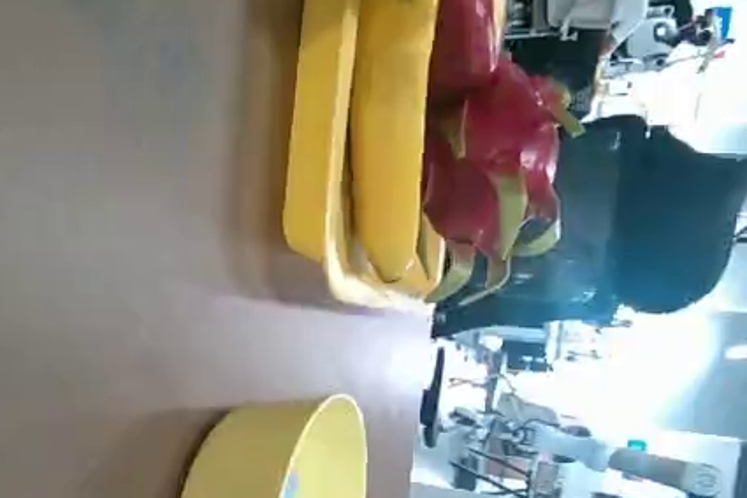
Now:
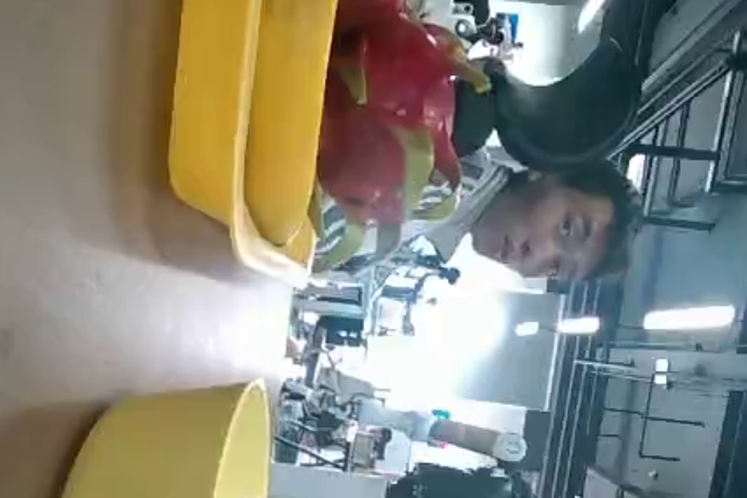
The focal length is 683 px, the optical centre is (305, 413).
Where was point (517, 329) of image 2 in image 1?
[728, 353]
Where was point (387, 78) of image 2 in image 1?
[486, 133]
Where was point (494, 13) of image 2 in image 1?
[702, 10]
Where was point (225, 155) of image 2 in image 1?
[320, 219]
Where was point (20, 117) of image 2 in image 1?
[154, 214]
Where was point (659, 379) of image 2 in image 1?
out of view
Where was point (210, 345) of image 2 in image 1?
[330, 368]
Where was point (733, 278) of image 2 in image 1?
out of view
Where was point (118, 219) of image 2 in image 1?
[235, 273]
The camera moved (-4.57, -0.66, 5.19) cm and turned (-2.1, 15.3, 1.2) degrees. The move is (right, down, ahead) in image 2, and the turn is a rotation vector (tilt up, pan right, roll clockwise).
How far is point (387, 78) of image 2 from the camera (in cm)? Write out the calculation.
Same point in image 1: (486, 133)
Lens distortion: small
Without the rotation = (486, 133) rotated by (2.1, -15.3, -1.2) degrees = (295, 111)
Parallax in x = 295 - 387 = -92 px
Pixels from centre = 295 - 305 = -10 px
Depth = (focal length · move right - pixels from centre · move ahead) / parallax = (683 · (-4.57) - (-10) · 5.19) / (-92) = (-3121.31 - (-51.9)) / (-92) = -3069.41 / (-92) = 33.4 cm
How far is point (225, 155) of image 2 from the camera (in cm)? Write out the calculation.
Same point in image 1: (320, 219)
Lens distortion: small
Without the rotation = (320, 219) rotated by (2.1, -15.3, -1.2) degrees = (129, 187)
Parallax in x = 129 - 225 = -96 px
Pixels from centre = 129 - 305 = -176 px
Depth = (focal length · move right - pixels from centre · move ahead) / parallax = (683 · (-4.57) - (-176) · 5.19) / (-96) = (-3121.31 - (-913.44)) / (-96) = -2207.87 / (-96) = 23.0 cm
